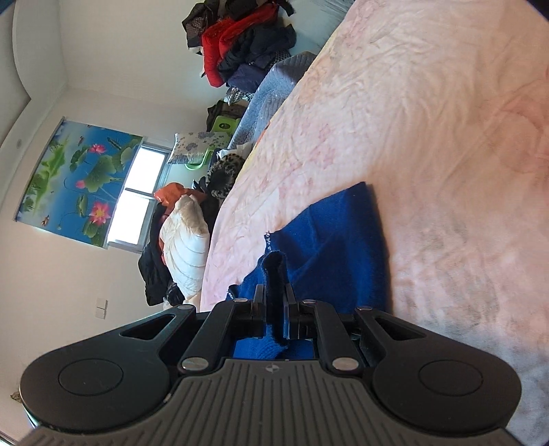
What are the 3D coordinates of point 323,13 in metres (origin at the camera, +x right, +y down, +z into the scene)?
(0.287, -1.206, 1.029)

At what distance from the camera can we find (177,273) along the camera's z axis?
0.85m

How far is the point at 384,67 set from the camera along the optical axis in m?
0.19

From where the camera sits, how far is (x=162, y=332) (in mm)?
70

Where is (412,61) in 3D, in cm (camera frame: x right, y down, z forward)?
(11.8, -14.1, 15.6)

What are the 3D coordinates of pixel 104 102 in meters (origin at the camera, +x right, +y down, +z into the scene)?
(-1.910, -1.448, 2.183)

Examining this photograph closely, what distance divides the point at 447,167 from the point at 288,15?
1.57 m

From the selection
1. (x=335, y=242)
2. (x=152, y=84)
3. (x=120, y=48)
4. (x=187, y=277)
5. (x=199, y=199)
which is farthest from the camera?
(x=152, y=84)

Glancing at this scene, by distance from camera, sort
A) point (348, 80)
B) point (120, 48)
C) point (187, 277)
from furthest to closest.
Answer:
point (120, 48) → point (187, 277) → point (348, 80)

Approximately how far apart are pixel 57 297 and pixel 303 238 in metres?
2.37

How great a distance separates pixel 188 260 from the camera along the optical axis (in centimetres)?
79.3

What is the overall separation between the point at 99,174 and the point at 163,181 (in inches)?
26.59

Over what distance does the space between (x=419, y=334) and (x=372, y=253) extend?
3.99 inches

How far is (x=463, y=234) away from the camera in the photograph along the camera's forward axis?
109 mm

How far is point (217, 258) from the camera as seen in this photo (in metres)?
0.63

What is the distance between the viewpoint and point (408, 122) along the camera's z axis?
0.16 metres

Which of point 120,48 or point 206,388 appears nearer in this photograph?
point 206,388

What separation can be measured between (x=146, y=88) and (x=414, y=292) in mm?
2949

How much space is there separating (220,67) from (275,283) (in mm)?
1614

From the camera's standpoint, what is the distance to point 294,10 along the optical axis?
1.07 metres

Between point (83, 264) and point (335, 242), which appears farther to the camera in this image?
point (83, 264)

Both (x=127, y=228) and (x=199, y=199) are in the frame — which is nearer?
(x=199, y=199)

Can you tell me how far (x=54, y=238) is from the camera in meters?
1.68
